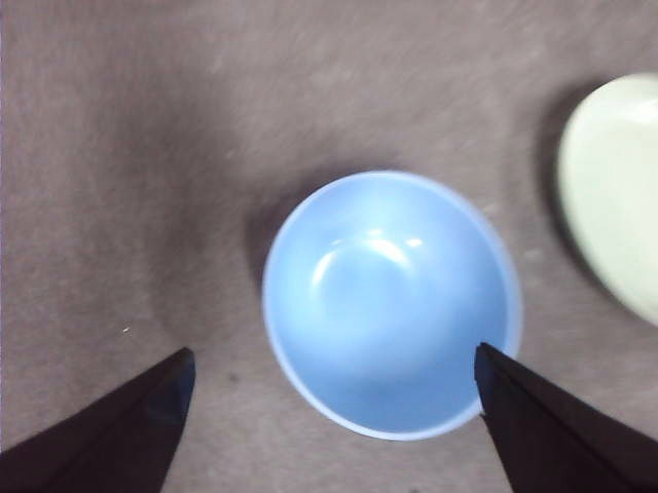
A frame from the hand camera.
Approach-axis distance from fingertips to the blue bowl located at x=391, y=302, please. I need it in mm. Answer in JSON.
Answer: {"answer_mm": 149}
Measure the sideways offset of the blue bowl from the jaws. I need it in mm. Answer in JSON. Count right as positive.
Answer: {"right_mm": 32}
